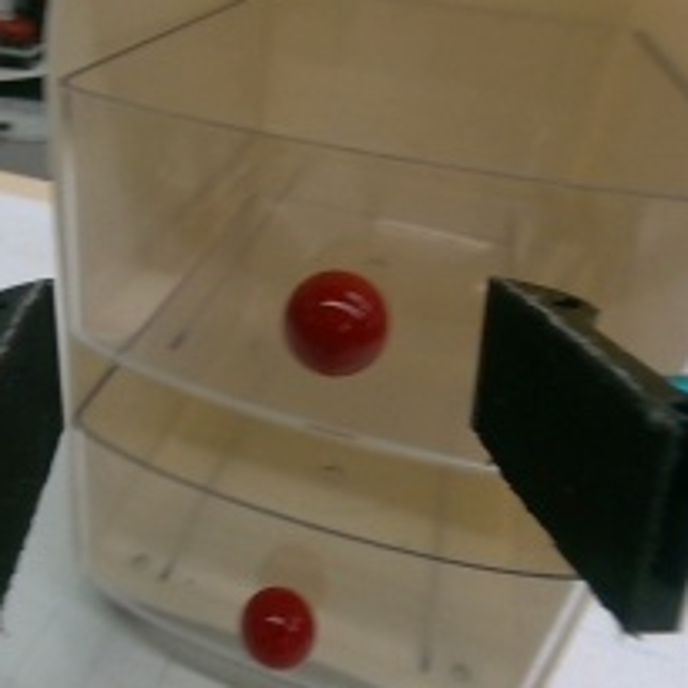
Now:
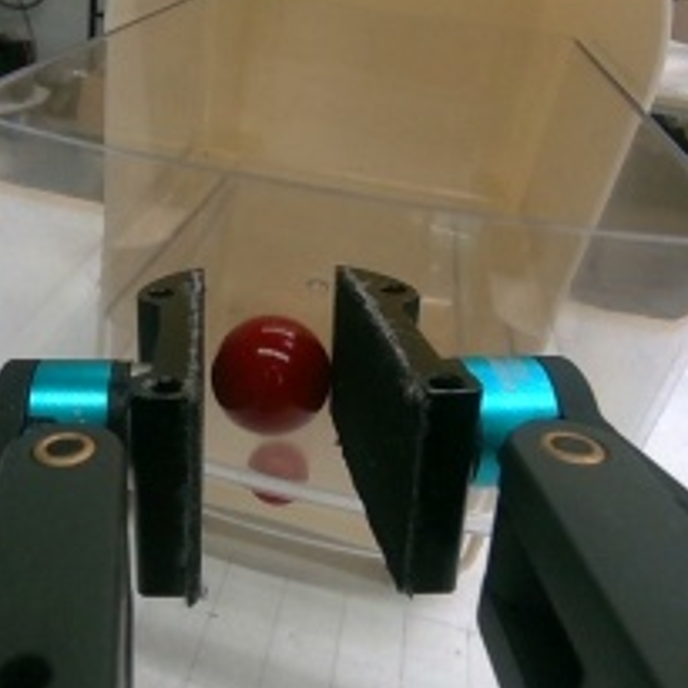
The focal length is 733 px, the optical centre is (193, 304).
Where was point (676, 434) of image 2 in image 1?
out of view
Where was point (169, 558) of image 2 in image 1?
on the gripper
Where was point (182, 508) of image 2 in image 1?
on the gripper
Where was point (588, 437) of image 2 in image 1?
on the gripper
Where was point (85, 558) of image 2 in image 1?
on the gripper
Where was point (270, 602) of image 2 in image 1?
out of view
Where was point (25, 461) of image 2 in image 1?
on the gripper
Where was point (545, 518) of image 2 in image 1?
on the gripper
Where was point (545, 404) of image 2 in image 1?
on the gripper
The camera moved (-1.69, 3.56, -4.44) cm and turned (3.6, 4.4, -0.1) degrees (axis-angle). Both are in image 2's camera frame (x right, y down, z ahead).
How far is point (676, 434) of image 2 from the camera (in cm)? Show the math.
Same point in image 1: out of view, so can't triangulate
Estimated depth ≈ 33.7 cm
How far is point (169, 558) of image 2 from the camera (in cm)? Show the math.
Same point in image 1: it moves with the camera, so can't triangulate
Estimated depth ≈ 8.1 cm
